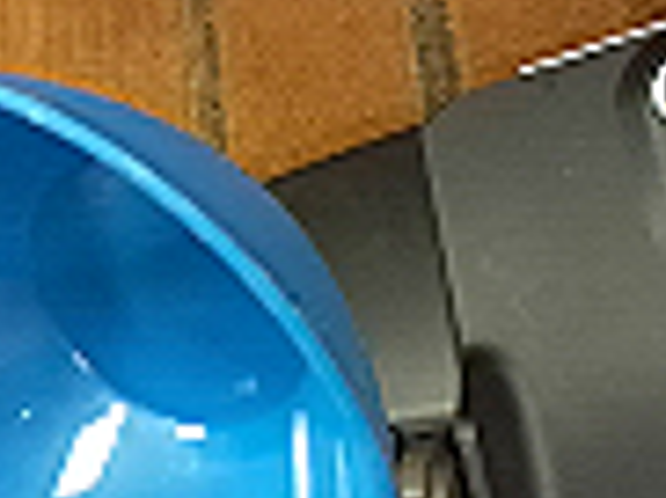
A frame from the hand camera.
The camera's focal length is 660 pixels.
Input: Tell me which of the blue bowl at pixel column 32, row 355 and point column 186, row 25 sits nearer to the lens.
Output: the blue bowl at pixel column 32, row 355
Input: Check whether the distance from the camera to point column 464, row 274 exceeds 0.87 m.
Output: no
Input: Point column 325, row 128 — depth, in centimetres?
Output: ~84.1 cm
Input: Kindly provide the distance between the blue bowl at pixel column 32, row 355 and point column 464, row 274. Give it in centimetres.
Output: ~33.7 cm
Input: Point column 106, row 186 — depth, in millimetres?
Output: ~171 mm
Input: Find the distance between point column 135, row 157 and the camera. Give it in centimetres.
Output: ~10.8 cm
